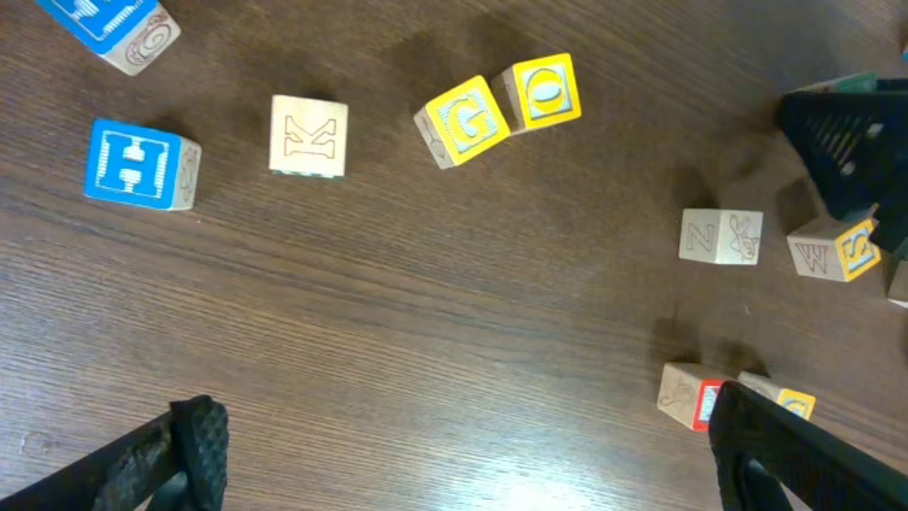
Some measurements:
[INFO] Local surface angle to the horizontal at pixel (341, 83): 0°
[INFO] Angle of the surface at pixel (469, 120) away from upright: 90°
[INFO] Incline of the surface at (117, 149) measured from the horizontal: 2°
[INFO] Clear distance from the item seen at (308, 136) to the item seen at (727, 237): 19.7 cm
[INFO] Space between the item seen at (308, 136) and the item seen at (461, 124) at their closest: 3.2 cm
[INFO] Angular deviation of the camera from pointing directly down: 16°
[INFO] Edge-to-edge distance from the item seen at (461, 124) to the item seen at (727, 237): 12.8 cm
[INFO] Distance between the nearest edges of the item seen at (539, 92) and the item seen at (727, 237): 9.9 cm
